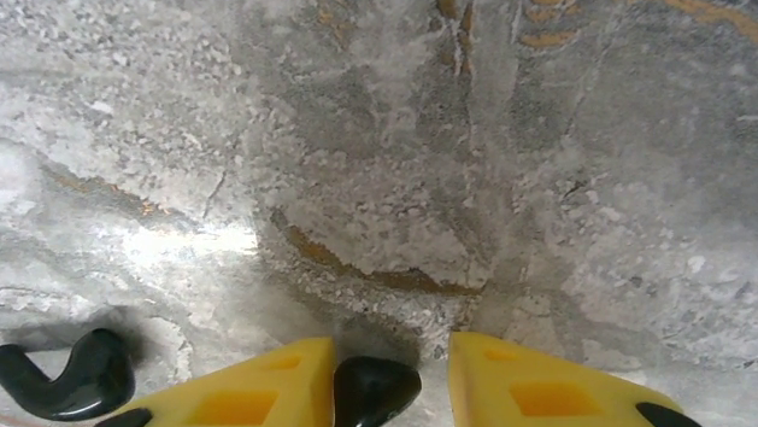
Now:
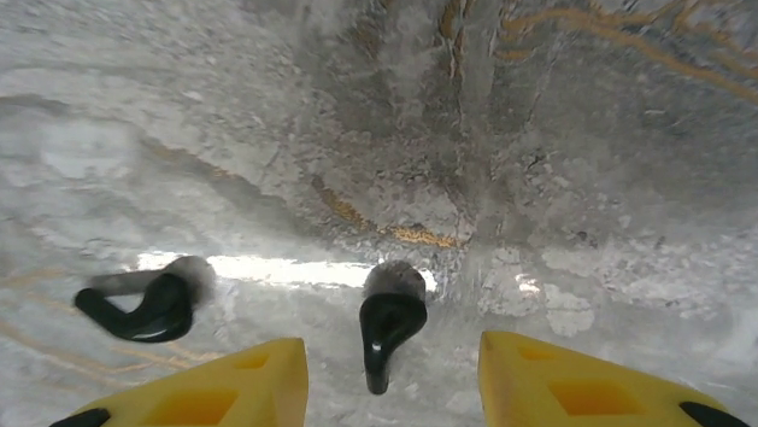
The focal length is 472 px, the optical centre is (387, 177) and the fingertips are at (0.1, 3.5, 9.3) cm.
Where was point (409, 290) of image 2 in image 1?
[405, 346]
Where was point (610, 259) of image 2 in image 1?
[672, 311]
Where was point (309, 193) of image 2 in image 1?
[268, 231]
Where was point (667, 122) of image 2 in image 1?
out of view
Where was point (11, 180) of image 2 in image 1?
out of view
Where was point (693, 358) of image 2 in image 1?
out of view
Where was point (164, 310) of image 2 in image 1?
[98, 372]
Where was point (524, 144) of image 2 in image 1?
[560, 164]
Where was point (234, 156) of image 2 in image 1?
[166, 185]
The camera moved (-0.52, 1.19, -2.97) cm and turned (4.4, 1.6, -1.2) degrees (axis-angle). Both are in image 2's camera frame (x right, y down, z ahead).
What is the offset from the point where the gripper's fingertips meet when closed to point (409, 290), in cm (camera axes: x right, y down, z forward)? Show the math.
In image 1: (405, 346)
Lens distortion: small
Corrected for the turn = (405, 346) rotated by (-4.4, -1.6, 1.2) degrees = (388, 388)
Parallax in y = 388 − 290 = 98 px
Pixels from centre = 388 − 177 = 211 px
Depth = (focal length × move down − pixels from centre × move ahead) / parallax = (472 × 1.19 − 211 × (-2.97)) / 98 = (561.68 − (-626.67)) / 98 = 1188.35 / 98 = 12.1 cm
Right of the camera = (x − centre x) × depth / focal length = (409 − 387) × 12.1 / 472 = 0.6 cm
Down from the camera = (y − centre y) × depth / focal length = (290 − 177) × 12.1 / 472 = 2.9 cm
Offset = (right, down, depth) − fingertips = (0.6, 2.9, 12.1) − (0.1, 3.5, 9.3) = (0.5, -0.6, 2.8) cm
If I closed now, would that point be between the fingertips? no
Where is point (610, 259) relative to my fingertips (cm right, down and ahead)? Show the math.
In image 1: (672, 311)
Lens distortion: small
Corrected for the turn = (672, 311) rotated by (-4.4, -1.6, 1.2) degrees = (658, 354)
Parallax in y = 354 − 259 = 95 px
Pixels from centre = 354 − 177 = 177 px
Depth = (focal length × move down − pixels from centre × move ahead) / parallax = (472 × 1.19 − 177 × (-2.97)) / 95 = (561.68 − (-525.69)) / 95 = 1087.37 / 95 = 11.4 cm
Right of the camera = (x − centre x) × depth / focal length = (610 − 387) × 11.4 / 472 = 5.4 cm
Down from the camera = (y − centre y) × depth / focal length = (259 − 177) × 11.4 / 472 = 2.0 cm
Offset = (right, down, depth) − fingertips = (5.4, 2.0, 11.4) − (0.1, 3.5, 9.3) = (5.3, -1.5, 2.1) cm
If I closed now, would that point be between the fingertips? no
